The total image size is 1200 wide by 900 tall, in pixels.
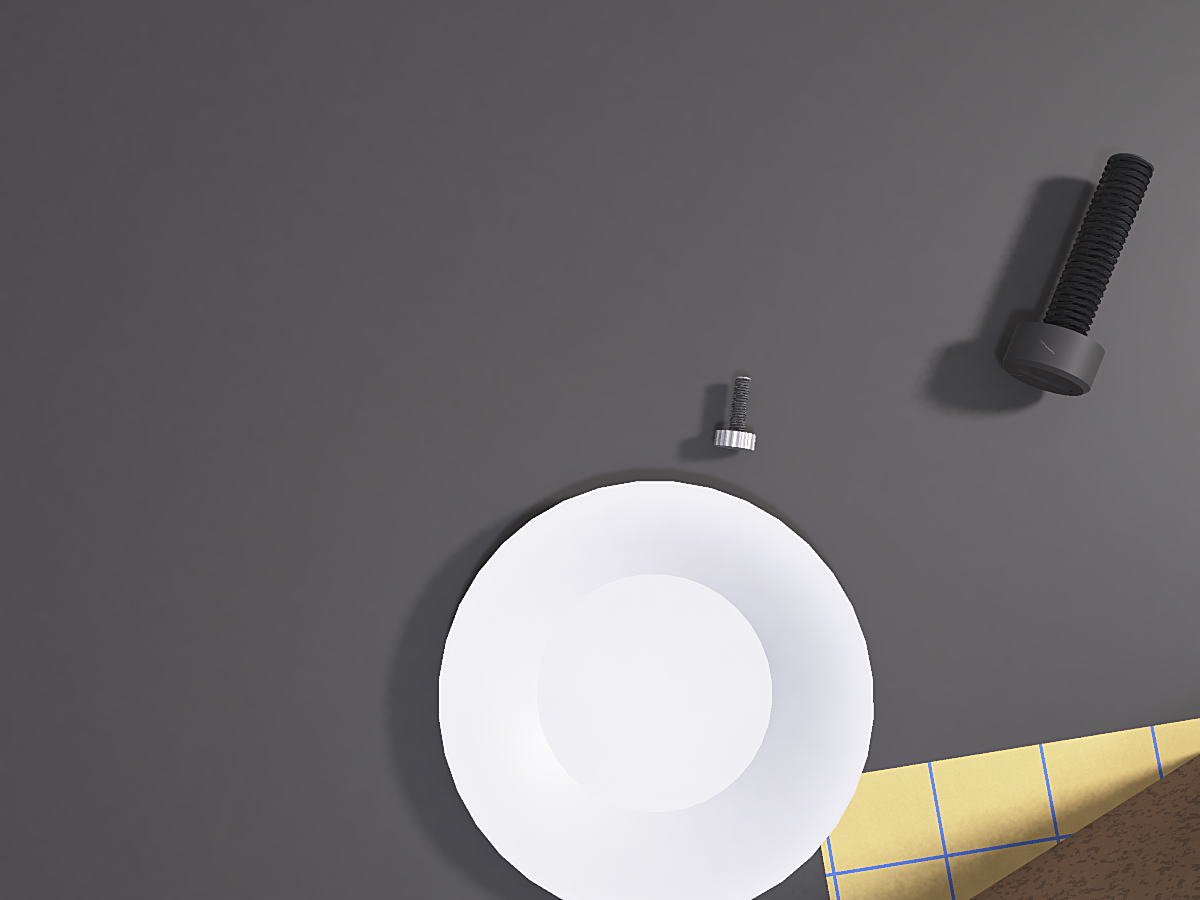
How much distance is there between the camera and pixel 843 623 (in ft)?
1.22

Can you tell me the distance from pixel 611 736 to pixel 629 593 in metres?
0.05

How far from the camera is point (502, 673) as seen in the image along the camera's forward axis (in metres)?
0.38

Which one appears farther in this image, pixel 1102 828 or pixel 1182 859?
pixel 1102 828

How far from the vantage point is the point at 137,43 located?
0.40 meters

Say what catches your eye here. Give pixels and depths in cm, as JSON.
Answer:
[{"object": "plate", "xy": [656, 697], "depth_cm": 38.2}]

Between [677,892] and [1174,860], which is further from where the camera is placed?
[677,892]

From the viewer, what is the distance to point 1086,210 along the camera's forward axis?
0.40m

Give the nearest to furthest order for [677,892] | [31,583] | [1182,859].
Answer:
[1182,859] < [677,892] < [31,583]

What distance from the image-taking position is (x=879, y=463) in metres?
0.39

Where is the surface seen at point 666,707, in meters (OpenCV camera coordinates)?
(0.024, 0.091, 0.382)

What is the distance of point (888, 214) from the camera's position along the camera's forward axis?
1.298 feet

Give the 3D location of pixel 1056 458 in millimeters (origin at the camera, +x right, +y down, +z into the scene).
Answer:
(165, 3, 390)

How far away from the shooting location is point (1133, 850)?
1.151 ft

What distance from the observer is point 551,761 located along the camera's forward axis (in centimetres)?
38.1

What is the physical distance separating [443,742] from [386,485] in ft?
0.31

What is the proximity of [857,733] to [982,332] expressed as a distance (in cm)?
15.1

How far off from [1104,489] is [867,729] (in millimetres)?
124
